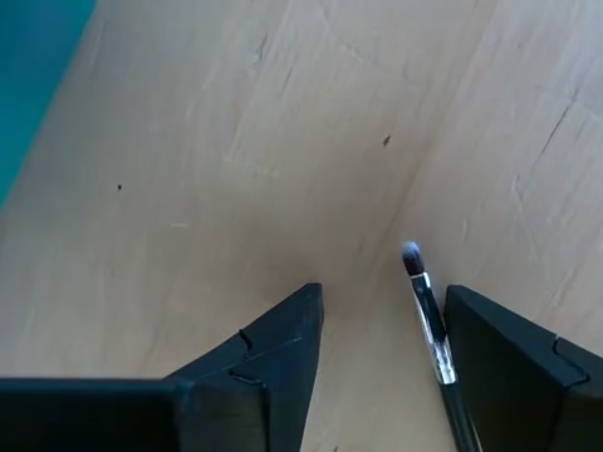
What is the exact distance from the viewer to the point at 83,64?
102 mm

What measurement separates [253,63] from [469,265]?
71 millimetres

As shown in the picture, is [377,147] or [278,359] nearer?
[278,359]

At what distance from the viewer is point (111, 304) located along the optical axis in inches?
4.31

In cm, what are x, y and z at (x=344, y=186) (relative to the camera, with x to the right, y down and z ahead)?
(1.1, -1.0, 9.8)

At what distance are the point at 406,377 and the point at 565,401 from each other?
5.3 cm

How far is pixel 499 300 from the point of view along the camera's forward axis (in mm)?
97

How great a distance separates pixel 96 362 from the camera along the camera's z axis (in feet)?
0.368

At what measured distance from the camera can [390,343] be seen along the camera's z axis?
102mm

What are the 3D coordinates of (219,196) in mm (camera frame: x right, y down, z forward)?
(-20, -7, 102)

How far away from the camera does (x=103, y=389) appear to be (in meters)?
0.037

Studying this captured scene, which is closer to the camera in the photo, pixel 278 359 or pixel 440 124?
pixel 278 359

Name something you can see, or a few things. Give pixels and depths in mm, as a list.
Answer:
- thin dark-handled brush (427, 313): 99 mm

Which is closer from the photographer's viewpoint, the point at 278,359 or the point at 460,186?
the point at 278,359

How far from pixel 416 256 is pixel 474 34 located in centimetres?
5.3

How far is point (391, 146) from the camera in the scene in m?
0.095

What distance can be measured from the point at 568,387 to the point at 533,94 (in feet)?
0.219

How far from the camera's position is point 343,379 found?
104 mm
